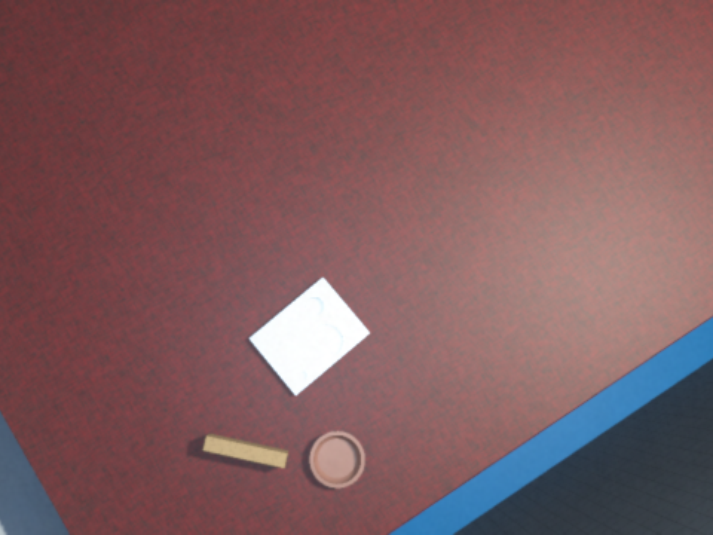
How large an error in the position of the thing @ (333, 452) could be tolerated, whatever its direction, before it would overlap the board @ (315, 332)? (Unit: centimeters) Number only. 6
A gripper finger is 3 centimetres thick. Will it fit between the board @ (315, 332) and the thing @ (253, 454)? Yes
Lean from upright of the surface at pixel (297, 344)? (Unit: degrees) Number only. 90
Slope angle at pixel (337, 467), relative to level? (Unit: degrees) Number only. 0
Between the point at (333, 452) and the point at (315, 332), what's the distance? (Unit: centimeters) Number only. 15
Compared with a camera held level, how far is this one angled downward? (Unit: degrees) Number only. 81
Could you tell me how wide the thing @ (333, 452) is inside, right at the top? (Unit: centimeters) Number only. 6
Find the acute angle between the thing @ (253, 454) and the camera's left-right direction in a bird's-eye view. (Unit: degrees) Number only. 12
